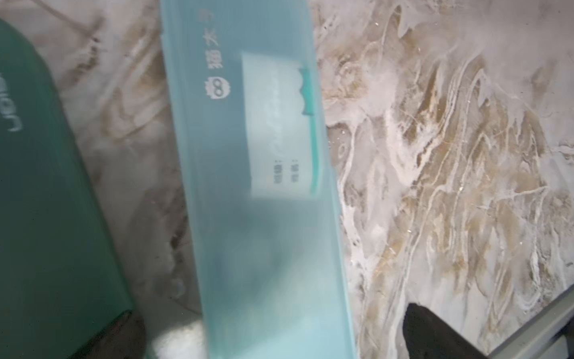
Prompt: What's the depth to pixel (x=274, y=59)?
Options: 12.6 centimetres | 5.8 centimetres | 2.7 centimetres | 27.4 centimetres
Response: 12.6 centimetres

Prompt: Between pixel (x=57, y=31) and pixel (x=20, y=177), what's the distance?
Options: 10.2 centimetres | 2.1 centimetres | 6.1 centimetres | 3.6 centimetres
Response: 6.1 centimetres

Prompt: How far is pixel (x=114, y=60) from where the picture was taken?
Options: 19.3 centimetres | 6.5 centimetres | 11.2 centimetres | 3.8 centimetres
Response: 11.2 centimetres

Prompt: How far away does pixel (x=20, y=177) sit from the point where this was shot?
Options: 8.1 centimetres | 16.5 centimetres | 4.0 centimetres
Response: 8.1 centimetres

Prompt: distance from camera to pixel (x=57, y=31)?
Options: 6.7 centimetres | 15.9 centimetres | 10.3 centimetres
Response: 10.3 centimetres

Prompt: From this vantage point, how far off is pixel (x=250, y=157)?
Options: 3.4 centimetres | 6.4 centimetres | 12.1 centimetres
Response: 12.1 centimetres

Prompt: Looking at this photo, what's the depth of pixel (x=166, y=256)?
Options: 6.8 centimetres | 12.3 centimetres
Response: 12.3 centimetres

